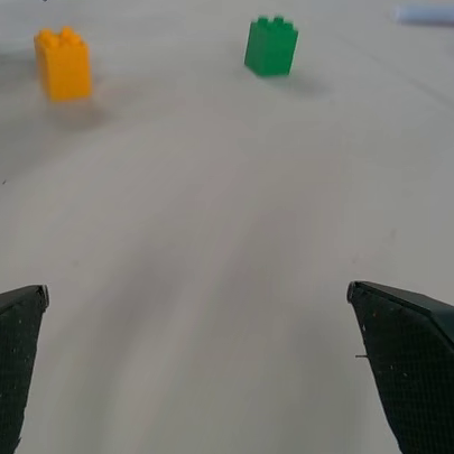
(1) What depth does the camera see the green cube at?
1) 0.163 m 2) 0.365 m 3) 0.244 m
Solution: 2)
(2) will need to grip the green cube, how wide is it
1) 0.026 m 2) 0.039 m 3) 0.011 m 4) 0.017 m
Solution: 2)
